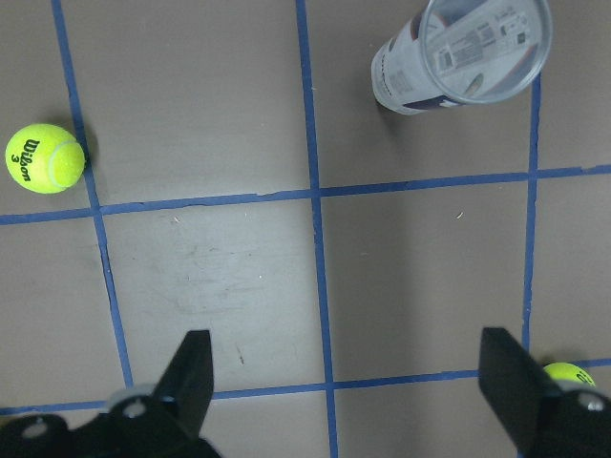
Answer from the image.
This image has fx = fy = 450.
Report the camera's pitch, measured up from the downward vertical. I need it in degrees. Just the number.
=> 14
